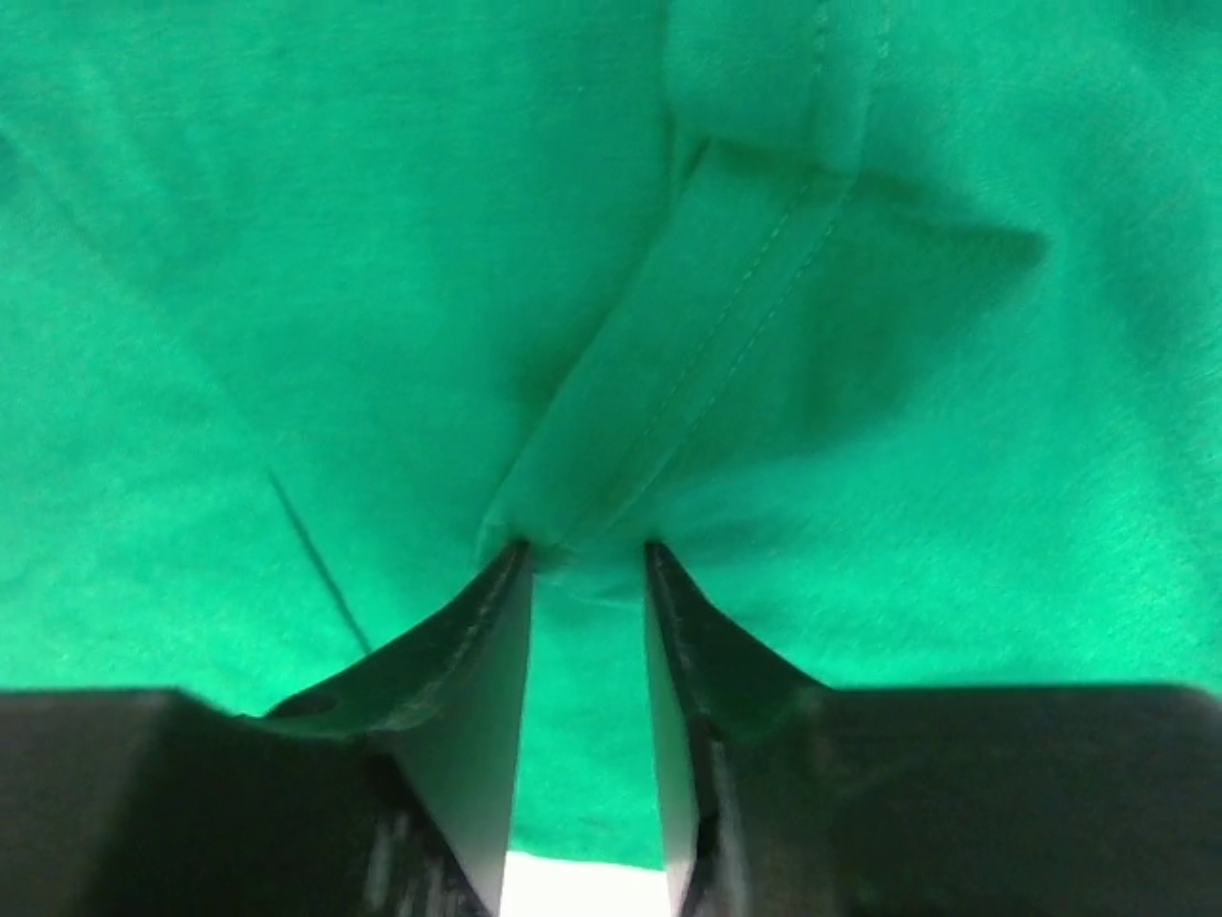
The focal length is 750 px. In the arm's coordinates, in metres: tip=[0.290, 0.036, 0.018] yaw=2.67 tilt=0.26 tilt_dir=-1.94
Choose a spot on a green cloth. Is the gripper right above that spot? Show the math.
Green cloth: pixel (821, 295)
Spot straight below the gripper: (586, 556)
Offset right in the picture: about 0.039 m
Offset up in the picture: about 0.056 m
Picture right, in the arm's axes = (cos(yaw), sin(yaw)) = (cos(2.67), sin(2.67)) = (-0.891, 0.454)
Picture up, in the arm's axes = (-sin(yaw), cos(yaw)) = (-0.454, -0.891)
Move = offset right * picture right + offset up * picture up = 0.039 * (-0.891, 0.454) + 0.056 * (-0.454, -0.891) = (-0.060, -0.032) m
Target = tip + move = (0.290, 0.036) + (-0.060, -0.032) = (0.230, 0.004) m
Distance to move = sqrt((-0.060)^2 + (-0.032)^2) = 0.068 m
Lined up (within 0.02 m)? 0.068 >= 0.02, so no
